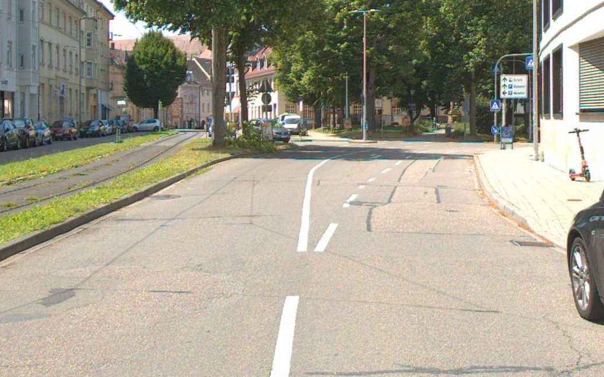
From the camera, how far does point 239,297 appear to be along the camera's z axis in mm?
8382

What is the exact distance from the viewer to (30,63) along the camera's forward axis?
70.7m

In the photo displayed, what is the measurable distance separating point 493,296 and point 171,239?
578 centimetres

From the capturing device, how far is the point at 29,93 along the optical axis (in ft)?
243

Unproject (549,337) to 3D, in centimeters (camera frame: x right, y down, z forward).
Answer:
(180, 103, 677)

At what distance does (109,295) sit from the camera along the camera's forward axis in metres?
8.81

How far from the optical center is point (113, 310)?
7.91 meters

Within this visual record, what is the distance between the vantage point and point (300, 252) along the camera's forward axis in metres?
11.3

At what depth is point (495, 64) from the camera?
73.7 metres

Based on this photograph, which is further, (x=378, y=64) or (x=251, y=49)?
(x=378, y=64)

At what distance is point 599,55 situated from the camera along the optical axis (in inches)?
896

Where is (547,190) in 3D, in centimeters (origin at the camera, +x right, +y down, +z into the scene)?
(520, 6, 1954)

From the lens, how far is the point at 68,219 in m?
14.9

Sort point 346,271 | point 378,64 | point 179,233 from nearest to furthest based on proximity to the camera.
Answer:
1. point 346,271
2. point 179,233
3. point 378,64

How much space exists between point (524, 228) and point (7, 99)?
59.4 metres

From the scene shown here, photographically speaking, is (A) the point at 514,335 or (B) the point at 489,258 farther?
(B) the point at 489,258

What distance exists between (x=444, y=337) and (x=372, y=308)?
116 centimetres

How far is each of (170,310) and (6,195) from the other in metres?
14.8

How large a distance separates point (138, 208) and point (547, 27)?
61.8 ft

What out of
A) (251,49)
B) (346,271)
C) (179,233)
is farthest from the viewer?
(251,49)

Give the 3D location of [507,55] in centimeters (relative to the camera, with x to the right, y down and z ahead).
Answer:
(1697, -1048, 7596)

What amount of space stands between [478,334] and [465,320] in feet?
1.94

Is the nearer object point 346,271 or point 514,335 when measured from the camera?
point 514,335
